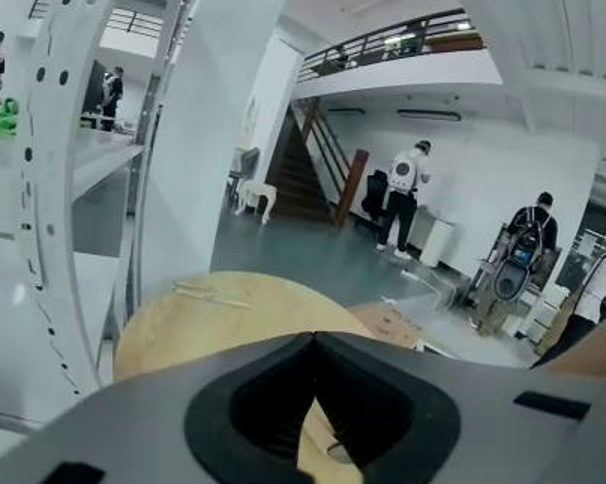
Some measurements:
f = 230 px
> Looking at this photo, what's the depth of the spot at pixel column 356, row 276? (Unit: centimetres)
209.8 cm
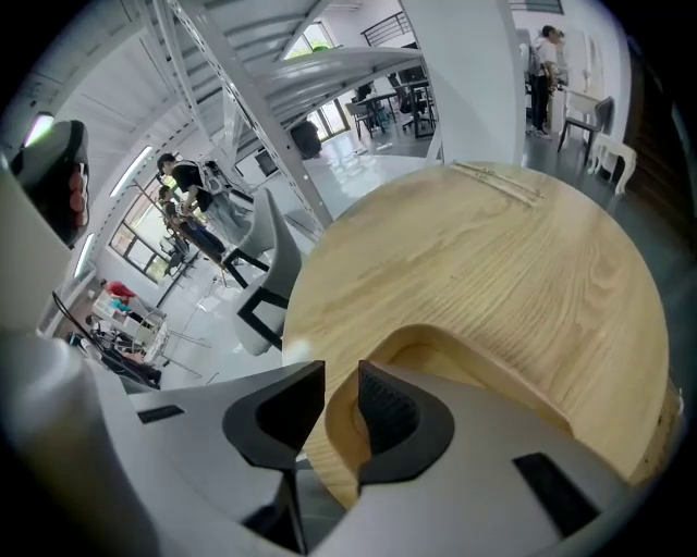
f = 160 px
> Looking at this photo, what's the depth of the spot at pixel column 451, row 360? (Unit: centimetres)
12.6 cm
